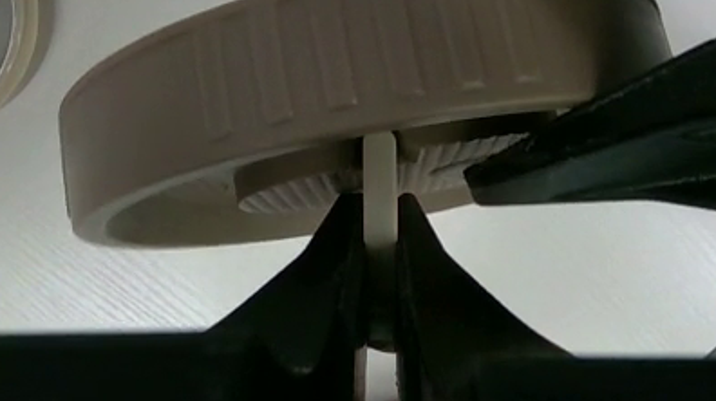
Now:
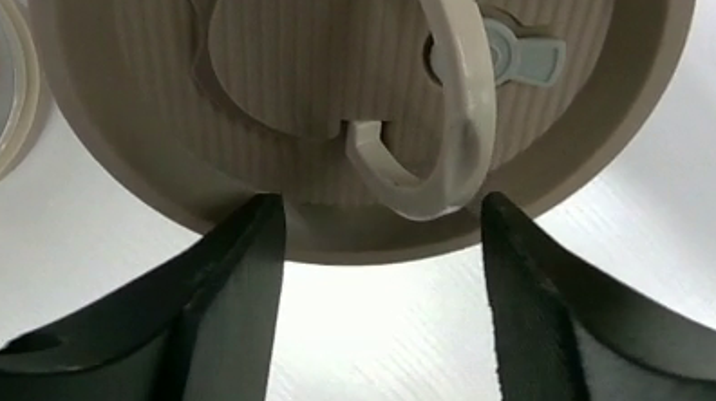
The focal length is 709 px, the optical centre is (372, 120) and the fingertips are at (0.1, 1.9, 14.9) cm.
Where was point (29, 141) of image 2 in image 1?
[35, 62]
